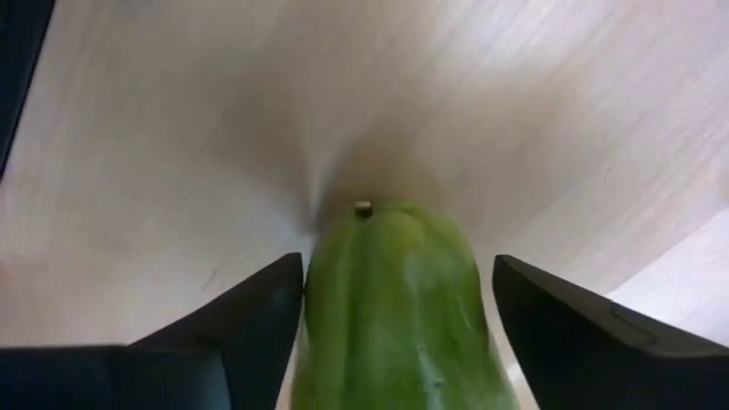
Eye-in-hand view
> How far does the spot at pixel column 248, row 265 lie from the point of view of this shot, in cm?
14.4
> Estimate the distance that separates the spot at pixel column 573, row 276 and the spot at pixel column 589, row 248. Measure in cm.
1.2
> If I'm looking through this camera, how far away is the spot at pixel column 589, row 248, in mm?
132
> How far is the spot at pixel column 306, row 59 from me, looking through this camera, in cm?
10.5
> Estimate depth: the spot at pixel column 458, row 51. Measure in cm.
10.3
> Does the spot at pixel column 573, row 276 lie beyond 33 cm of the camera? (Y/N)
N.
